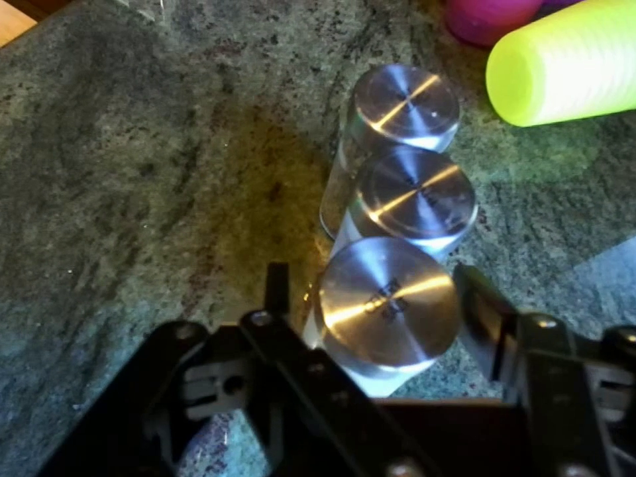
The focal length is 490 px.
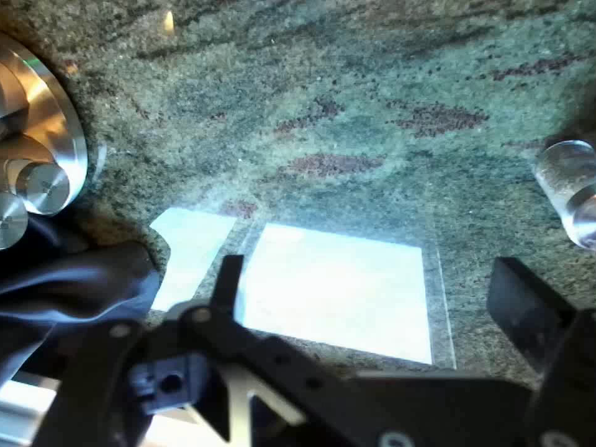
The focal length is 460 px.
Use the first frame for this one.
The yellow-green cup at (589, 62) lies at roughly 291 mm from the camera.
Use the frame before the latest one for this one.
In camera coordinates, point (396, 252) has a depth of 156 mm.
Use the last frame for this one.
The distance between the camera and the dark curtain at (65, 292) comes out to 483 mm.
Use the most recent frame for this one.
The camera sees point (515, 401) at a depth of 91 mm.
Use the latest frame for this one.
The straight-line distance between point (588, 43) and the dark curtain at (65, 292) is 517 mm.
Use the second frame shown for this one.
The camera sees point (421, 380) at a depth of 96 mm.
